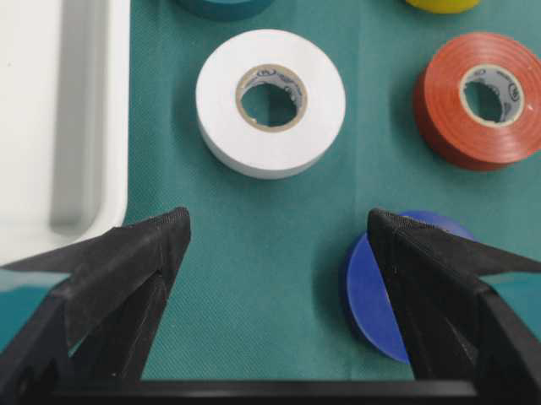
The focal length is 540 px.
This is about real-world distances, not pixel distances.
The straight-line distance between the spot at x=476, y=273 and the spot at x=341, y=91 is 18.7cm.
In camera coordinates, the spot at x=299, y=100 has a depth of 27.7cm.
Measured in 3D, the distance from the spot at x=308, y=133 to the spot at x=299, y=100 is 2.0cm.
